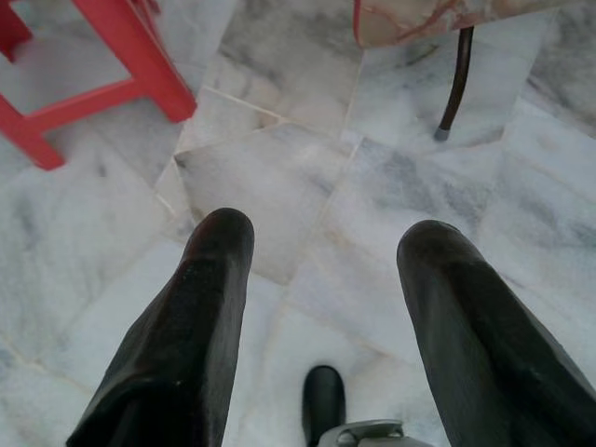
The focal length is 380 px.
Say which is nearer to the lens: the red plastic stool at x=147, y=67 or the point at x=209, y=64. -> red plastic stool at x=147, y=67
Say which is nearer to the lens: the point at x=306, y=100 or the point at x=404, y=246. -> point at x=404, y=246
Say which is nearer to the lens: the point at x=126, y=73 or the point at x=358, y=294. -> point at x=358, y=294
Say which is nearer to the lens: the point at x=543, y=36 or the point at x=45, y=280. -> point at x=45, y=280
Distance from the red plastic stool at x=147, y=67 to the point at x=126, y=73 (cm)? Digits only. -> 23.0
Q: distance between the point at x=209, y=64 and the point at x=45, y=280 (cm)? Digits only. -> 53.5
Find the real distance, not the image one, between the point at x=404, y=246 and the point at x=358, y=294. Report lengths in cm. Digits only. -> 57.4
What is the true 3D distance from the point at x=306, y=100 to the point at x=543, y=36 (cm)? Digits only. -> 52.9
